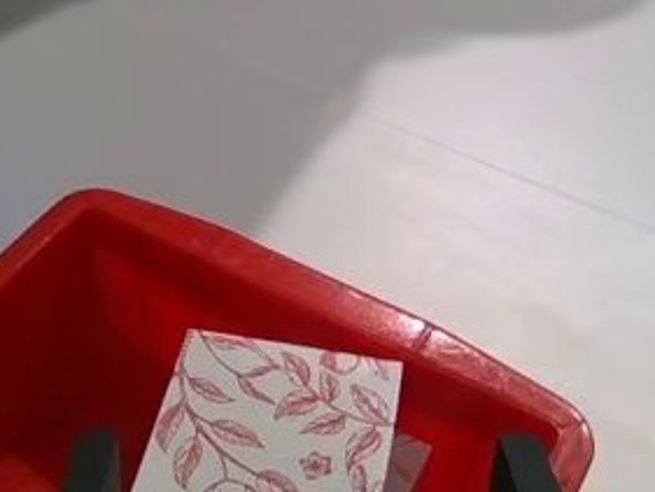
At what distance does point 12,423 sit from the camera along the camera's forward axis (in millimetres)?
304

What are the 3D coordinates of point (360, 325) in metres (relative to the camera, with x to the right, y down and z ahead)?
(0.009, 0.023, 0.269)

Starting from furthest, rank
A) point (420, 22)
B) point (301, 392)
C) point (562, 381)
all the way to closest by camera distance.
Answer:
point (420, 22), point (562, 381), point (301, 392)

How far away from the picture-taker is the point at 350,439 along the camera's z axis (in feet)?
0.788

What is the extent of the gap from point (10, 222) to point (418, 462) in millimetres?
222

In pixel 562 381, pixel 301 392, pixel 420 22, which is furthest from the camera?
pixel 420 22

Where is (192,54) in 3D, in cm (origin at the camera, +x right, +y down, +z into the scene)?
(-7.3, -10.3, 48.8)

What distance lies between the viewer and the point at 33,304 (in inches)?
11.48

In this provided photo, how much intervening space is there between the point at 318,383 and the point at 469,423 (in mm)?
47

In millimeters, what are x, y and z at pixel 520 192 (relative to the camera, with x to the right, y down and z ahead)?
(87, -25, 424)

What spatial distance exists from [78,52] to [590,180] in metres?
0.274

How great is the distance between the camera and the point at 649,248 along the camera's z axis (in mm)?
404

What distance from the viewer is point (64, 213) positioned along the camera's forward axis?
0.965 ft

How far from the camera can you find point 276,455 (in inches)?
9.26

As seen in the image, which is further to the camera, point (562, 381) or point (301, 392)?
point (562, 381)

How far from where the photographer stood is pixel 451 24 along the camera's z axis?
1.666 ft

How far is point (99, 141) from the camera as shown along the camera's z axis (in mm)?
440

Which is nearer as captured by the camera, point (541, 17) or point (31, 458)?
point (31, 458)

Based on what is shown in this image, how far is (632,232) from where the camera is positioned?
0.410 m

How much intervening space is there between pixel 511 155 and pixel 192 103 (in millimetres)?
160

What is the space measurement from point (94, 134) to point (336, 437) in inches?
10.14
